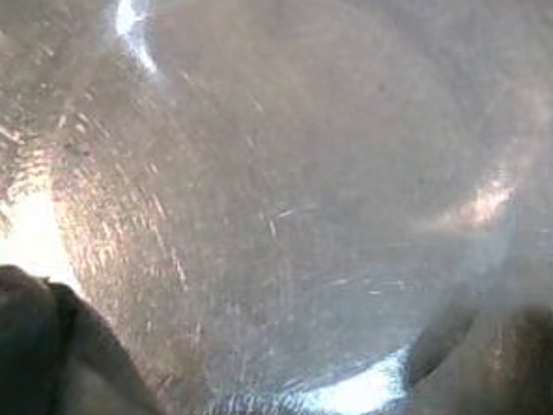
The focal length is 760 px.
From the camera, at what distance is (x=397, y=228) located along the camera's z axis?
0.376 ft

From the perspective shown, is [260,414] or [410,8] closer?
[260,414]

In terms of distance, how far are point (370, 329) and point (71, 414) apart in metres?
0.043

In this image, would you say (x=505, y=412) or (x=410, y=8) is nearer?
(x=505, y=412)

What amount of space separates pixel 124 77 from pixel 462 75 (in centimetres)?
5.1

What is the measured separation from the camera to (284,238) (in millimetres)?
114

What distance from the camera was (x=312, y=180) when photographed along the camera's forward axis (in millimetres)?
114

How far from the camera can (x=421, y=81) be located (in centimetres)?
11.9

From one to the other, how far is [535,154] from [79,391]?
0.245 feet

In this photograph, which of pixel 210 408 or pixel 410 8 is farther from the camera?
pixel 410 8

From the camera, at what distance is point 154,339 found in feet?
0.340

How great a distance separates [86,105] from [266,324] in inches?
1.57

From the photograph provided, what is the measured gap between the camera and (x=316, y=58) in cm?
11.6

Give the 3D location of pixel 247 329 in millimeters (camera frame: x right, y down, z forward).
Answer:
(-4, 17, 104)

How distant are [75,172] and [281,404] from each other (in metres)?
0.043

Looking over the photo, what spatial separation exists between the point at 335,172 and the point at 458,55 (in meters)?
0.028

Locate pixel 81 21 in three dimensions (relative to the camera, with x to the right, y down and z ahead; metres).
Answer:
(-0.028, -0.026, 0.109)

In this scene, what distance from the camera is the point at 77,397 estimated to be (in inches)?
4.06

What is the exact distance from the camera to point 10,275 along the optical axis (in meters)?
0.092

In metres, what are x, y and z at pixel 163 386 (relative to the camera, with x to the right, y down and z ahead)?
(-0.016, 0.025, 0.103)

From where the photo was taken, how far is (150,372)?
0.339 feet
